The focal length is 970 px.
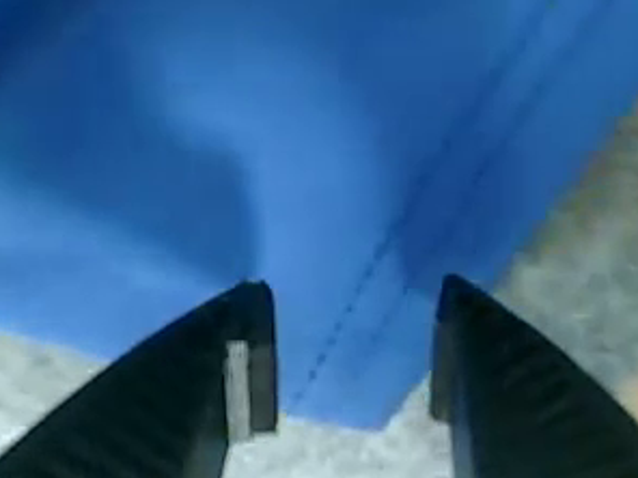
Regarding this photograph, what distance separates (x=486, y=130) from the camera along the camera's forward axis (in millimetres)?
122

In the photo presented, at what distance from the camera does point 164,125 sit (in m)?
0.12

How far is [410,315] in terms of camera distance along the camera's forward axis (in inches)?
5.38

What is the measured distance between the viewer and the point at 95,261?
0.12 metres

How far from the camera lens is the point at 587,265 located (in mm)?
132

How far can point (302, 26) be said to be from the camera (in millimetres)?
111

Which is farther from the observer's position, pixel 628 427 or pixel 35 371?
pixel 35 371

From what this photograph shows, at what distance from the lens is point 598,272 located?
0.434 ft

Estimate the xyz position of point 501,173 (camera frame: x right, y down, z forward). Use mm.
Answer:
(23, -8, 125)

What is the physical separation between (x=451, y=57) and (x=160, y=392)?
0.169 feet

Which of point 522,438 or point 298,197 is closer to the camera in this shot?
point 522,438

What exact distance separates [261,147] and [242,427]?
3.4cm

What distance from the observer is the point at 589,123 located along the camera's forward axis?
12.1 centimetres

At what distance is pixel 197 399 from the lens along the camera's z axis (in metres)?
0.11

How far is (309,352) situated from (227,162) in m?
0.03

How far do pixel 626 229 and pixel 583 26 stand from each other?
2.9cm

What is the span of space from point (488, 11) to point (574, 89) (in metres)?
0.02

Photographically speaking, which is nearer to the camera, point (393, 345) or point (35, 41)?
point (35, 41)

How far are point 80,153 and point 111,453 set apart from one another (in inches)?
1.42

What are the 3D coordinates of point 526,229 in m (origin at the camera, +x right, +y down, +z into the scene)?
(0.028, -0.001, 0.129)

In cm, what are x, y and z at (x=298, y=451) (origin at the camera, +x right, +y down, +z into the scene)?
(-0.3, 3.0, 14.2)
